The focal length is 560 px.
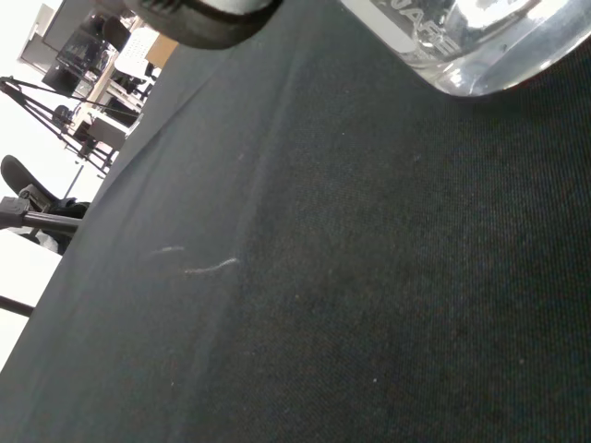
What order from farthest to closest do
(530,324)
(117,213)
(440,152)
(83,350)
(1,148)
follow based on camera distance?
(1,148) > (117,213) > (83,350) > (440,152) > (530,324)

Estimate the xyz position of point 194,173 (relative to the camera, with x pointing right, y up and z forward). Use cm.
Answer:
(-6.4, 3.0, 35.0)

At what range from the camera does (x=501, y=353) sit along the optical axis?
96 mm

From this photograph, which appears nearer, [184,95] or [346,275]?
[346,275]

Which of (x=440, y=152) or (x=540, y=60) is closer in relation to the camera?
(x=540, y=60)

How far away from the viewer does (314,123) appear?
226mm

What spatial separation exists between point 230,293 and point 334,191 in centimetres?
5.7

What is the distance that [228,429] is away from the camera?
15.6cm

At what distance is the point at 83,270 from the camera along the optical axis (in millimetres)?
493

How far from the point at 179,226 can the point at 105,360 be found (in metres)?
0.08

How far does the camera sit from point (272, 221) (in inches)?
8.15

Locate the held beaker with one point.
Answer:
(480,47)

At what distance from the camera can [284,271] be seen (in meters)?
0.18

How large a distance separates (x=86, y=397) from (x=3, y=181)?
286.9 cm

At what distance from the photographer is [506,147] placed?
0.12m

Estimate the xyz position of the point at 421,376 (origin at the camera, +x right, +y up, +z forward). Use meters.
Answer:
(0.024, -0.029, 0.108)

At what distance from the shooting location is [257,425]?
0.15 m

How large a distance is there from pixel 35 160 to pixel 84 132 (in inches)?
23.86
